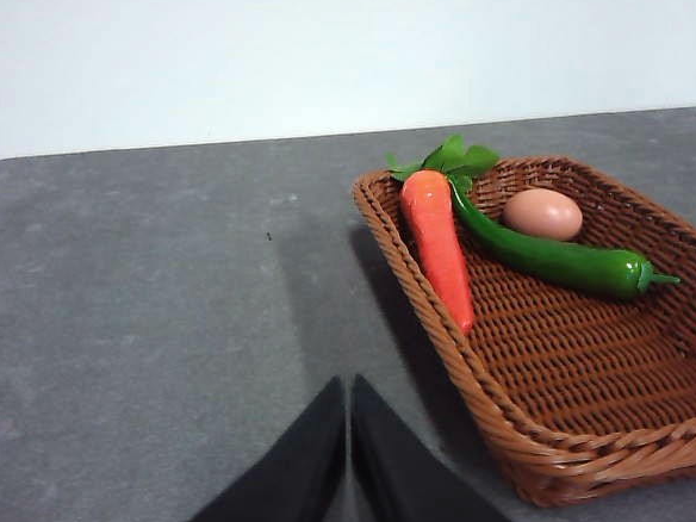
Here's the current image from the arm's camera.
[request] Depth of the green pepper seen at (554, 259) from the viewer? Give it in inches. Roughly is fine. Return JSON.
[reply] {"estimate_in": 14}
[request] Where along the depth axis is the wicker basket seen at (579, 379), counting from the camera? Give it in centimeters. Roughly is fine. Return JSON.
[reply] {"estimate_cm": 30}
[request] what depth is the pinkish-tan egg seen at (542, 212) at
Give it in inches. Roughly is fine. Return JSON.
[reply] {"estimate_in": 16}
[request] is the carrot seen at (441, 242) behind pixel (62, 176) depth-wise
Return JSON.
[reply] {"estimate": false}
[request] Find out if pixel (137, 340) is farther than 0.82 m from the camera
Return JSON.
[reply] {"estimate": false}
